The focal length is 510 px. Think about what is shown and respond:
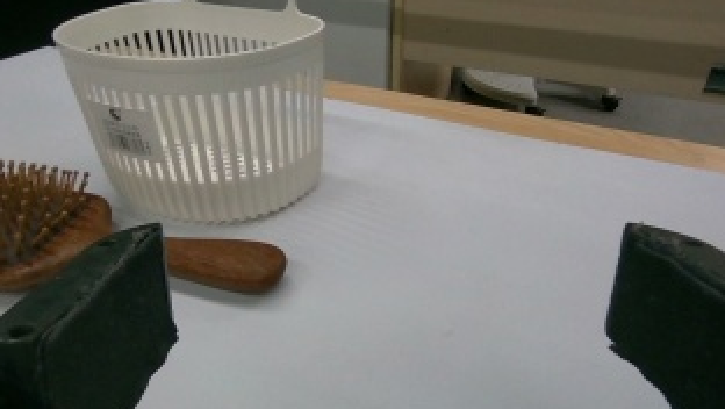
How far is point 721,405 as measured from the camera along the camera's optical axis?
7.4cm

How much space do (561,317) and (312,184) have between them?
165 mm

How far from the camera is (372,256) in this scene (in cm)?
27.4

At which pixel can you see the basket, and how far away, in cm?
(203, 110), 25.8 cm

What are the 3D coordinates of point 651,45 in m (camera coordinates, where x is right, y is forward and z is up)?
(0.697, 1.246, 0.384)

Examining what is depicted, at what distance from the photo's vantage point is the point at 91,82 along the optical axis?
0.257m

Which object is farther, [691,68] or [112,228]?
[691,68]

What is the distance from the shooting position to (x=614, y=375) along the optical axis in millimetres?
208

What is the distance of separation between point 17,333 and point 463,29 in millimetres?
1491

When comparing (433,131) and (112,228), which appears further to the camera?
(433,131)

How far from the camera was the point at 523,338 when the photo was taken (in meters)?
0.225

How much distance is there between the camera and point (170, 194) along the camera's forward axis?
0.281 metres

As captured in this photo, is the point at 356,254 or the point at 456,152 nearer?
the point at 356,254

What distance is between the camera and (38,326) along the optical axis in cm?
5.9

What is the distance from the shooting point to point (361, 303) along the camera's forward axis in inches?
9.59

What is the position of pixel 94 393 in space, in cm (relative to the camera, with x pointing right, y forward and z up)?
(-3.6, 6.6, -2.6)

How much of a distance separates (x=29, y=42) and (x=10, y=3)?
7.6 cm

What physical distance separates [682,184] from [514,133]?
0.443ft
